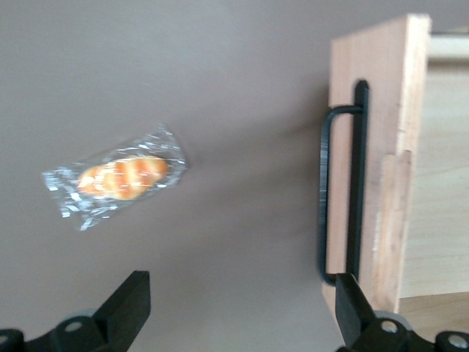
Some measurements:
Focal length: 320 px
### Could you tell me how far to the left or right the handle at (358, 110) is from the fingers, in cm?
8.5 cm to the right, approximately.

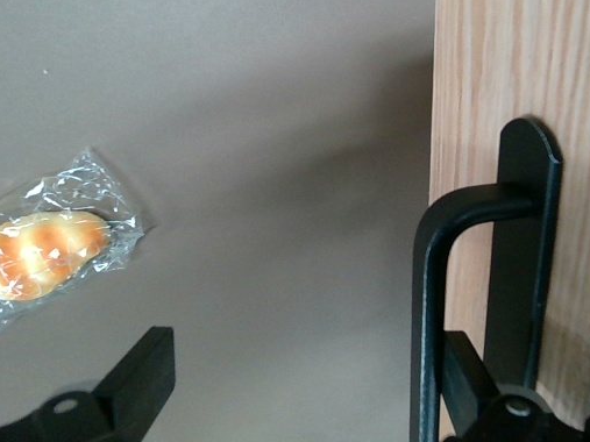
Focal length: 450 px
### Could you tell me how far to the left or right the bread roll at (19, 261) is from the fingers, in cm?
21.8 cm to the left, approximately.

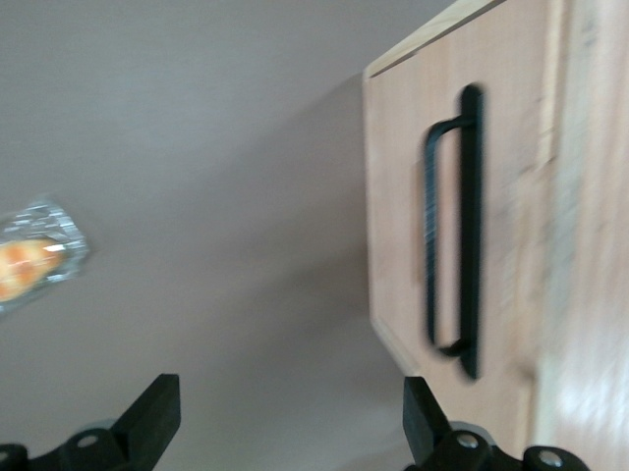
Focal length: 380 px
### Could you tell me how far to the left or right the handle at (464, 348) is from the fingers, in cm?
11.0 cm to the right, approximately.

